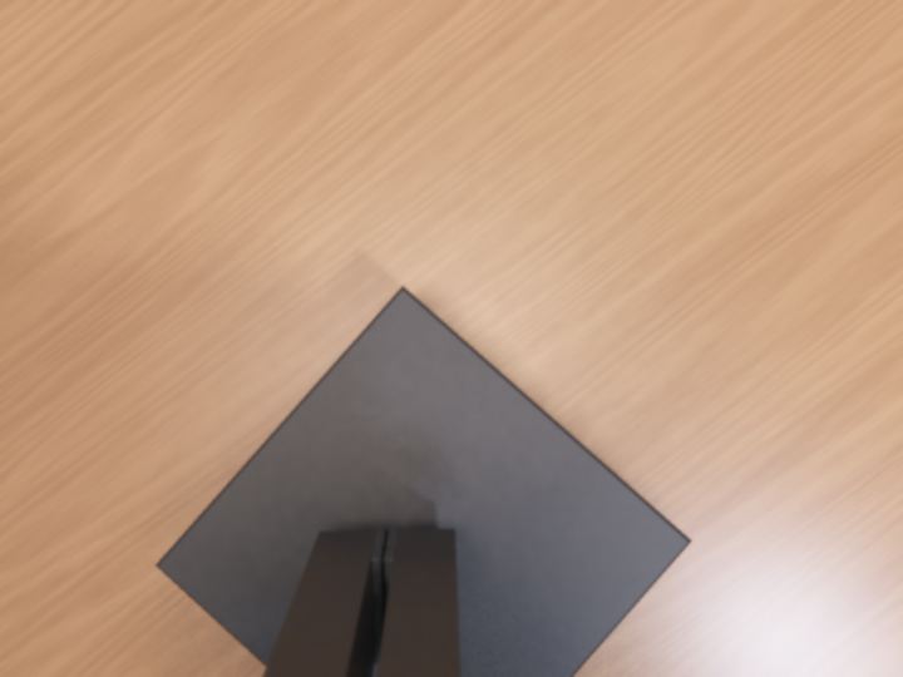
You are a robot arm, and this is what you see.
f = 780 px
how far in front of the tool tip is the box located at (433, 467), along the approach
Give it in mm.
10
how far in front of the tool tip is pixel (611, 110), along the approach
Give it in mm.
49
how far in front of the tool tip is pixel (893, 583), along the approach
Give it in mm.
25
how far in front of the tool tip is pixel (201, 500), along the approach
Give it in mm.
34
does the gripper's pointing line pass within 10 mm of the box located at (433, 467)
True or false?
false
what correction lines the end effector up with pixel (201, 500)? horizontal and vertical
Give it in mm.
left: 49; up: 4
